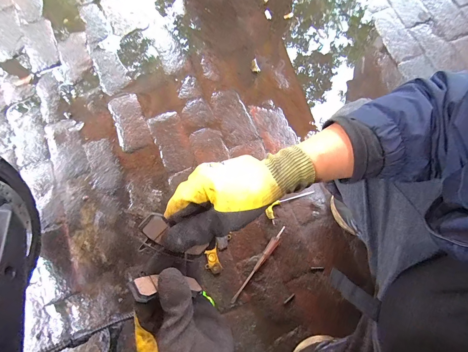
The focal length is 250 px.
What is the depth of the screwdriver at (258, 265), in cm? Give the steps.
Edge pixels: (284, 226), (232, 306)
Actual span across the view ≈ 24.9 cm
Apparent span = sqrt((284 - 232)^2 + (306 - 226)^2) = 95 px
Distance = focal length * actual span / apparent span = 250 * 24.9 / 95 = 65.5 cm
